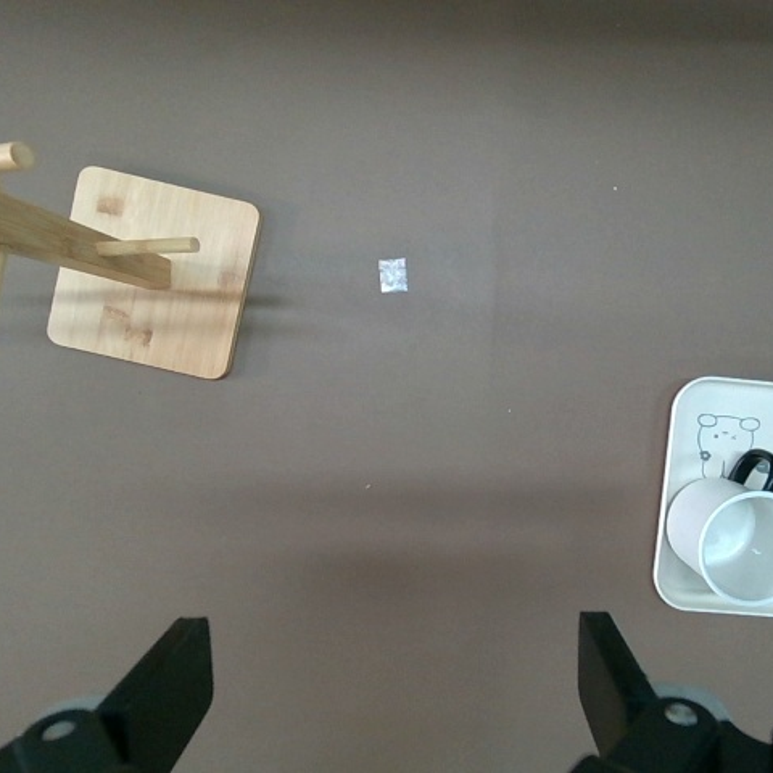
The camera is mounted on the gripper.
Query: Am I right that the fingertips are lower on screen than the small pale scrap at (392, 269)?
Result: Yes.
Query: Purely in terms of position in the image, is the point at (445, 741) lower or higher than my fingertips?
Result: The point at (445, 741) is lower in the image.
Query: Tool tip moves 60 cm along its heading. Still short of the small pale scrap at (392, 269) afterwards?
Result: No.
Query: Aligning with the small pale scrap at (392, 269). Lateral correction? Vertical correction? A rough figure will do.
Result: To line the gripper up with the small pale scrap at (392, 269), it should move 3 cm left and 14 cm up.
